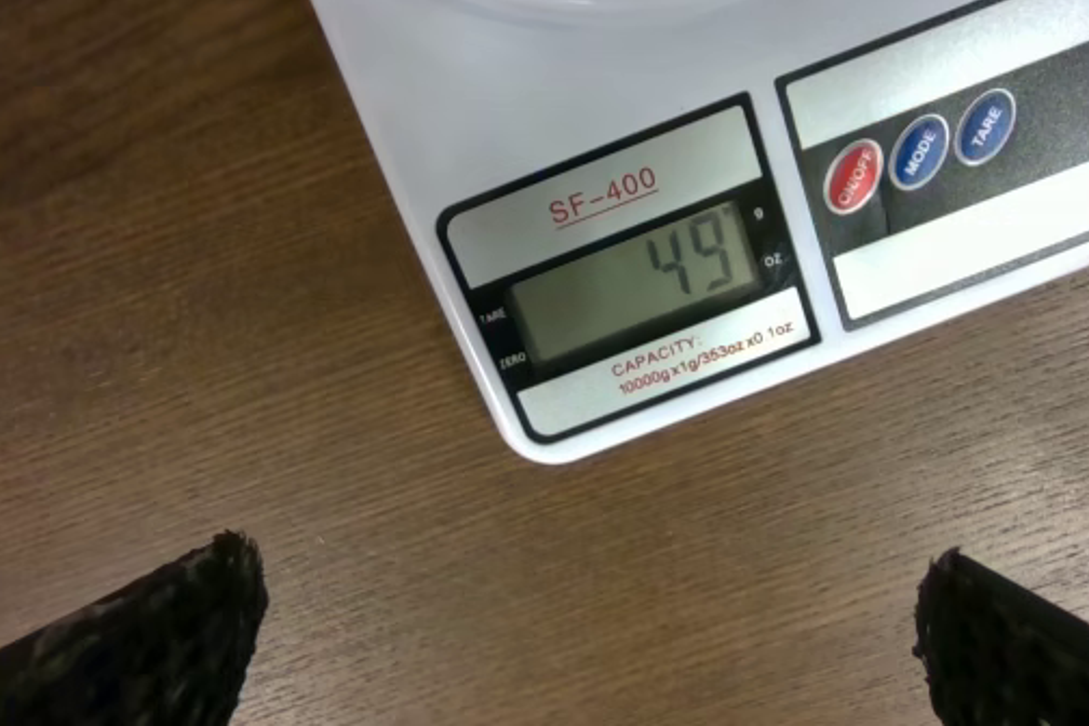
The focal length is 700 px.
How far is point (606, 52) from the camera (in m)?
0.138
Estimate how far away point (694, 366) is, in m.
0.156
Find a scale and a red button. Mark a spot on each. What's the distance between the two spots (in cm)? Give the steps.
Scale: at (744, 154), depth: about 14.5 cm
Red button: at (854, 171), depth: about 14.7 cm
Difference in the image plane: about 2.4 cm
Depth difference = 14.7 - 14.5 = 0.2 cm
Total distance = sqrt(difference in the image plane^2 + depth difference^2) = sqrt(2.4^2 + 0.2^2) = 2.4 cm
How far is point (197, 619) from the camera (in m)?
0.082
